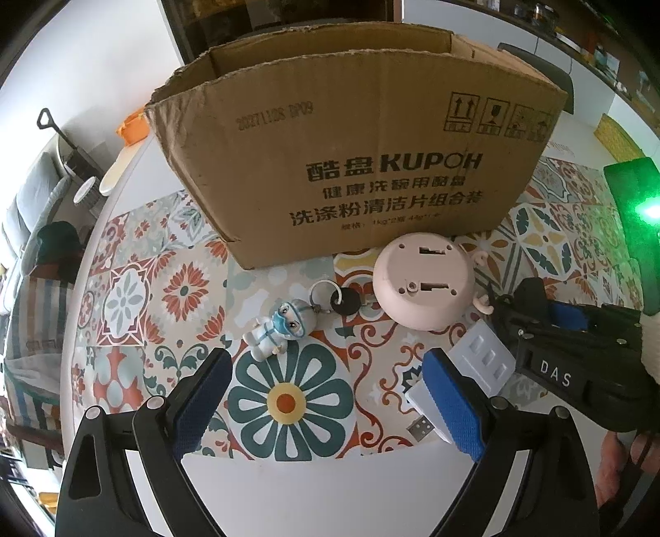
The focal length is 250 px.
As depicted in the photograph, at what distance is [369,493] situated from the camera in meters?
0.125

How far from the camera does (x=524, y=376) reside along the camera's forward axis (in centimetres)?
14.4

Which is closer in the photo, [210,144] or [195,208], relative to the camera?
[210,144]

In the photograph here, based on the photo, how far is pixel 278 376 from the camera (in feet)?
0.552

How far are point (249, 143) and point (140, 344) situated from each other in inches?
8.21

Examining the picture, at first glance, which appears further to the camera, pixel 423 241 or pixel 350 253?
pixel 350 253

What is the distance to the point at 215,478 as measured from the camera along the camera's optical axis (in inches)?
5.30

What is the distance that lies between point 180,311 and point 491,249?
0.286 meters

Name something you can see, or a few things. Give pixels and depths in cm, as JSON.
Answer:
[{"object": "white adapter", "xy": [482, 364], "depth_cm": 13.9}, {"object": "black round fob", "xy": [344, 302], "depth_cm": 18.3}, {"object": "open-topped box", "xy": [371, 165], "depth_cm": 12.1}, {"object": "pink toy", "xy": [424, 285], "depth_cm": 15.2}, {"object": "small white-and-blue figurine keychain", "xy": [281, 331], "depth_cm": 15.8}]

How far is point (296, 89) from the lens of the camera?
7.8 centimetres

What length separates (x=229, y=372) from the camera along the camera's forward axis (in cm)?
10.4

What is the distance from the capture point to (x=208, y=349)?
0.181 meters

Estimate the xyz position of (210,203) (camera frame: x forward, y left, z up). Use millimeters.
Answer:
(128, 65, 43)

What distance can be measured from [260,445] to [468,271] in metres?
0.186

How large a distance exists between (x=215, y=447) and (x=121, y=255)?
0.835ft

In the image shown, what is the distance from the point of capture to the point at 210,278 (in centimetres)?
21.0

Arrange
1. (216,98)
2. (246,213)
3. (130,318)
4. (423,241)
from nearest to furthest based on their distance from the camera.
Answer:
(216,98)
(246,213)
(423,241)
(130,318)

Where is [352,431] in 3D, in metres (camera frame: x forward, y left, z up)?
(0.147, -0.016, -0.100)
